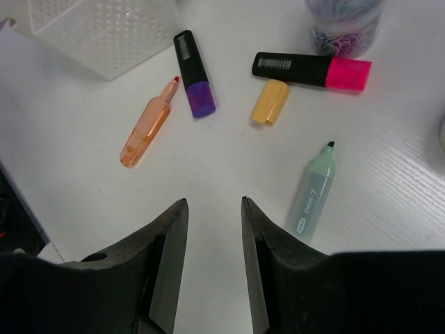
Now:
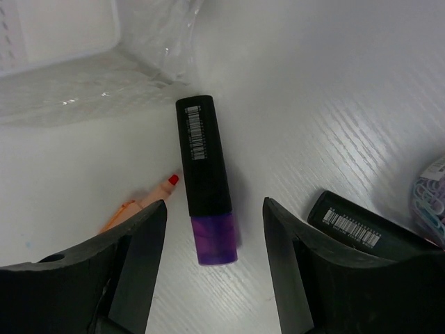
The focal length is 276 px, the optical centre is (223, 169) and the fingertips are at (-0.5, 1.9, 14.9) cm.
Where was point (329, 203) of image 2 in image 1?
[260, 55]
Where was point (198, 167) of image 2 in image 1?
[186, 62]
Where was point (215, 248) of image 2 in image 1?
[200, 101]
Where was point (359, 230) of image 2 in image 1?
[279, 62]
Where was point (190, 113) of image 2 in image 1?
[180, 39]
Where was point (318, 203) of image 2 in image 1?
[255, 60]
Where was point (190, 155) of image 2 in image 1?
[182, 58]
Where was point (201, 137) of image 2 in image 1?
[186, 48]
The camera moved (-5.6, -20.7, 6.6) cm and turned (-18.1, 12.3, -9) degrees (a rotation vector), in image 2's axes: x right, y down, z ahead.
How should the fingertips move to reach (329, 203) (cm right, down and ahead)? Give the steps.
In image 1: (260, 55)
Lens distortion: small
Without the rotation = (260, 55) rotated by (18.1, -12.3, 9) degrees = (230, -60)
Disparity in y = -60 - 203 = -263 px
Pixels from centre = -60 - 169 = -229 px
Depth = (focal length * move down - pixels from centre * move ahead) / disparity = (276 * (-20.7) - (-229) * 6.6) / (-263) = (-5713.2 - (-1511.4)) / (-263) = -4201.8 / (-263) = 16.0 cm
Right of the camera = (x - centre x) * depth / focal length = (329 - 223) * 16.0 / 276 = 6.1 cm
Down from the camera = (y - centre y) * depth / focal length = (203 - 169) * 16.0 / 276 = 2.0 cm
Offset = (right, down, depth) - fingertips = (6.1, 2.0, 16.0) - (-0.5, 1.9, 14.9) = (6.6, 0.1, 1.1) cm
Between the fingers? no
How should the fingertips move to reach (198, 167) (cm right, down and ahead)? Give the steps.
In image 1: (186, 62)
Lens distortion: small
Without the rotation = (186, 62) rotated by (18.1, -12.3, 9) degrees = (138, -79)
Disparity in y = -79 - 167 = -246 px
Pixels from centre = -79 - 169 = -248 px
Depth = (focal length * move down - pixels from centre * move ahead) / disparity = (276 * (-20.7) - (-248) * 6.6) / (-246) = (-5713.2 - (-1636.8)) / (-246) = -4076.4 / (-246) = 16.6 cm
Right of the camera = (x - centre x) * depth / focal length = (198 - 223) * 16.6 / 276 = -1.5 cm
Down from the camera = (y - centre y) * depth / focal length = (167 - 169) * 16.6 / 276 = -0.1 cm
Offset = (right, down, depth) - fingertips = (-1.5, -0.1, 16.6) - (-0.5, 1.9, 14.9) = (-1.0, -2.0, 1.7) cm
Between the fingers? no
